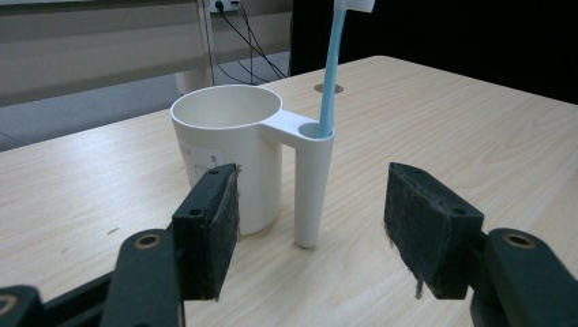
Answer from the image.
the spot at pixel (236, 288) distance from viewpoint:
19.5 centimetres
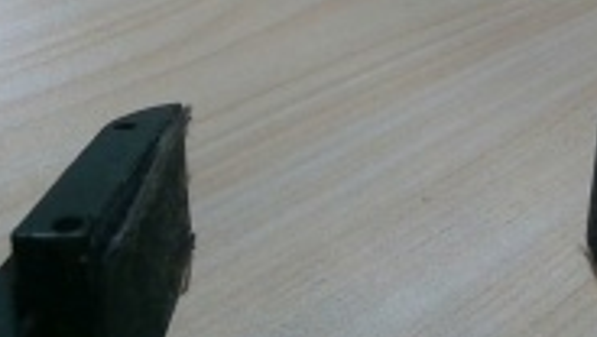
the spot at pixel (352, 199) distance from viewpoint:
15.2 centimetres
